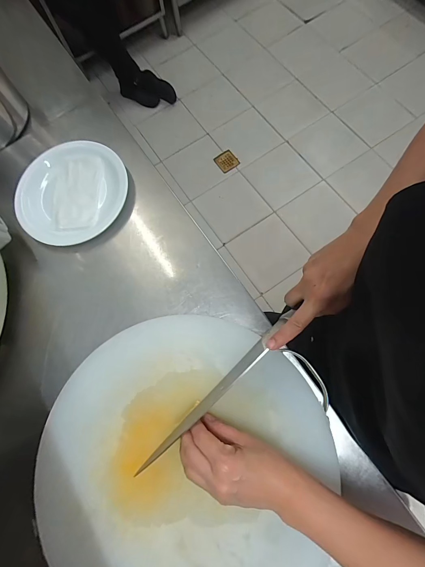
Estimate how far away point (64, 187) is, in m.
0.461
